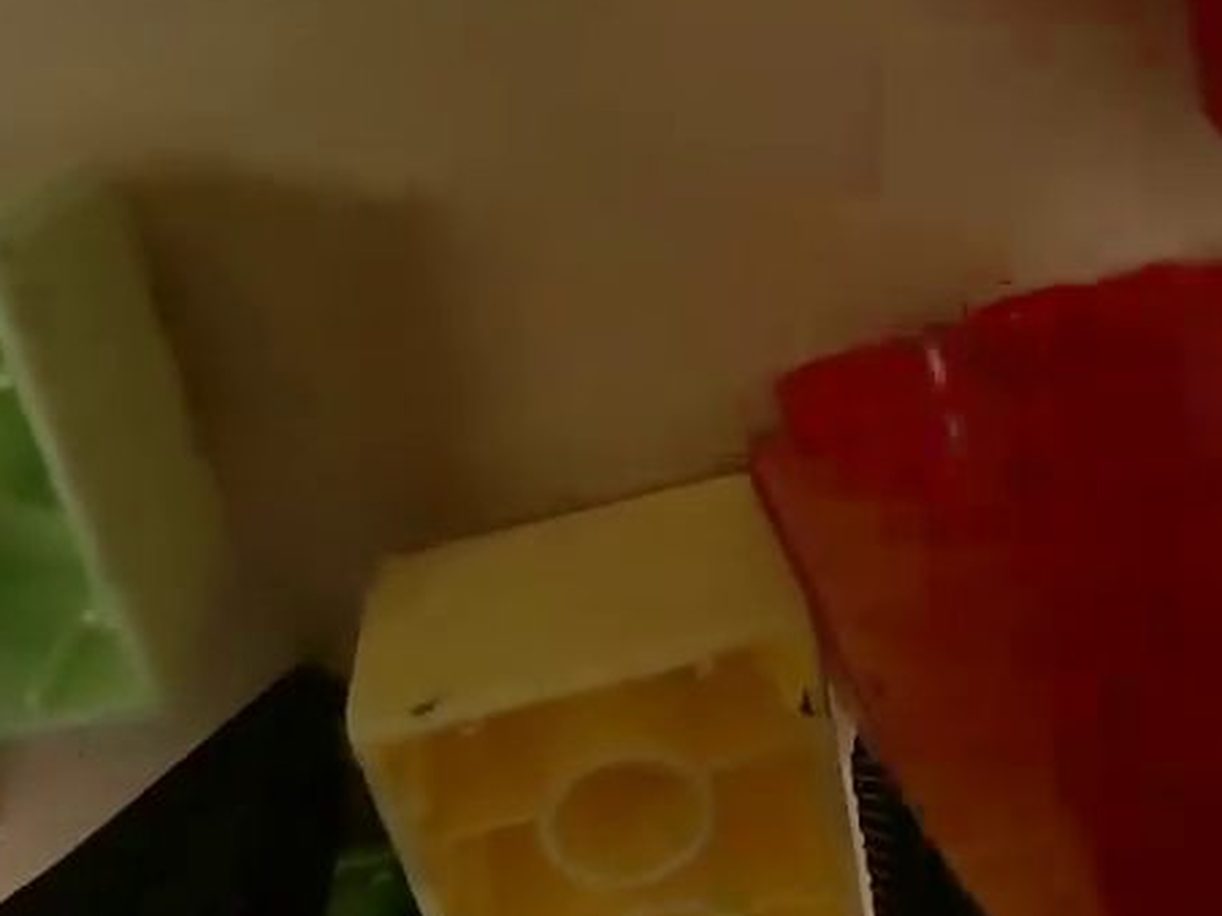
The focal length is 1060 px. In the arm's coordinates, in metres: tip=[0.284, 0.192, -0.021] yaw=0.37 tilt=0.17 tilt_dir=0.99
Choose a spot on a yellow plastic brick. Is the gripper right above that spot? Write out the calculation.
Yellow plastic brick: pixel (619, 765)
Going straight down, the gripper lands at: (605, 722)
Gap right in the image ≈ 0.000 m
Gap up in the image ≈ 0.008 m, ignoring height (the point only appears below the landing spot because of the viewpoint)
Image right, in the arm's axes = (cos(yaw), sin(yaw)) = (cos(0.37), sin(0.37)) = (0.932, 0.362)
Image up, in the arm's axes = (-sin(yaw), cos(yaw)) = (-0.362, 0.932)
Move = gap right · image right + gap up · image up = 0.000 · (0.932, 0.362) + 0.008 · (-0.362, 0.932) = (-0.003, 0.007) m
Target = tip + move = (0.284, 0.192) + (-0.003, 0.007) = (0.281, 0.199) m
Length of the move = √((-0.003)² + 0.007²) = 0.008 m
Lined up (within 0.02 m)? 0.008 < 0.02, so yes
